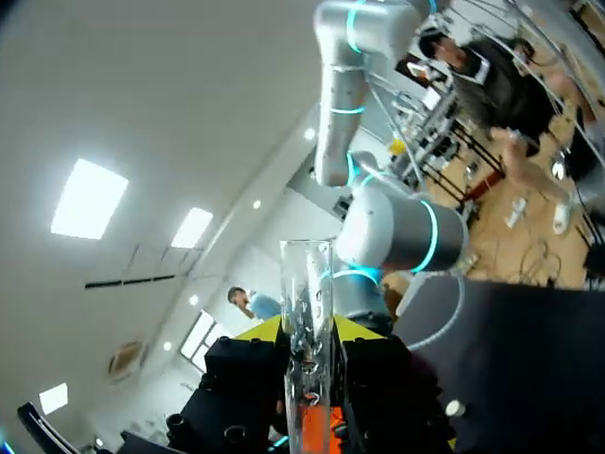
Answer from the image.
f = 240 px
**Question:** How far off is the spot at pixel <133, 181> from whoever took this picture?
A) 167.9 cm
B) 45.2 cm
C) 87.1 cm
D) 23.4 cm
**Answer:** A

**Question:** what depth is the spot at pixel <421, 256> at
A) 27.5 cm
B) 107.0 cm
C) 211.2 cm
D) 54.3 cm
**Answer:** A

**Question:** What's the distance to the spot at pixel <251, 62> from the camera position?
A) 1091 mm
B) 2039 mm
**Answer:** B

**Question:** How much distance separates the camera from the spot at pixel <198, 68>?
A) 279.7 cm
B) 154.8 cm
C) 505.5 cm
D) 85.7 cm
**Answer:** B

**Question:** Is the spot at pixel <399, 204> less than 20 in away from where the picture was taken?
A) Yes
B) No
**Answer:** A

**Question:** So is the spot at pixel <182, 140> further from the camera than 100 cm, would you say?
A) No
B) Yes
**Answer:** B

